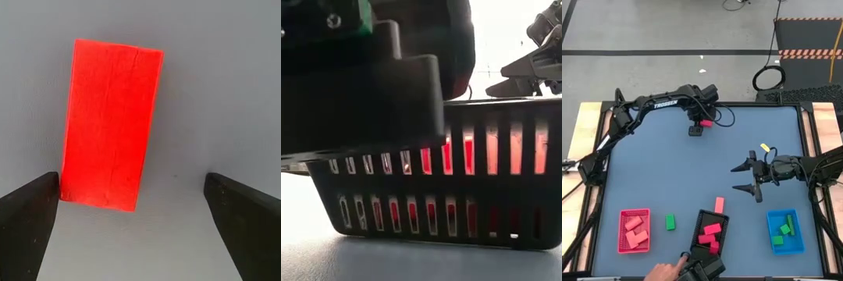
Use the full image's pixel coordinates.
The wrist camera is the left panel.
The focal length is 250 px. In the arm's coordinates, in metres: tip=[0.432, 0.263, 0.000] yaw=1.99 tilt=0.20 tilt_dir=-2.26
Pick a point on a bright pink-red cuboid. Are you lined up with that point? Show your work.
Bright pink-red cuboid: pixel (110, 124)
Where the gripper would land: (133, 187)
Gap right in the image ≈ -0.008 m
Gap up in the image ≈ 0.030 m
Image right, in the arm's axes = (cos(yaw), sin(yaw)) = (cos(1.99), sin(1.99)) = (-0.407, 0.913)
Image up, in the arm's axes = (-sin(yaw), cos(yaw)) = (-0.913, -0.407)
Move = gap right × image right + gap up × image up = -0.008 × (-0.407, 0.913) + 0.030 × (-0.913, -0.407) = (-0.024, -0.020) m
Goal = tip + move = (0.432, 0.263) + (-0.024, -0.020) = (0.408, 0.243) m
Distance to move = √((-0.024)² + (-0.020)²) = 0.031 m
Lined up (within 0.02 m)? 0.031 ≥ 0.02, so no
